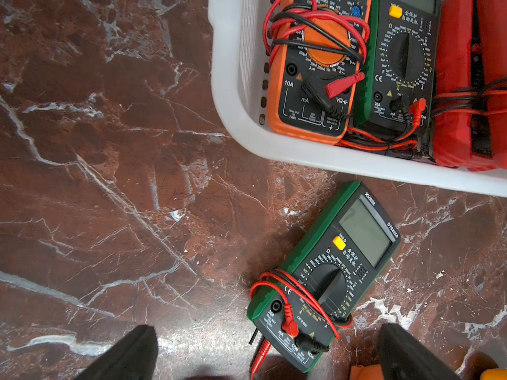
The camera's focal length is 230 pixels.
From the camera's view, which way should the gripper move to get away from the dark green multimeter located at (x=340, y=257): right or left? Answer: Left.
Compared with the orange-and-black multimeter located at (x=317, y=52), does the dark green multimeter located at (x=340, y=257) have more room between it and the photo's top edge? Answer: Yes.
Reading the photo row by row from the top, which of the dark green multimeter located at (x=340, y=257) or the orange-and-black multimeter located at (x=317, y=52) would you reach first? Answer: The orange-and-black multimeter.
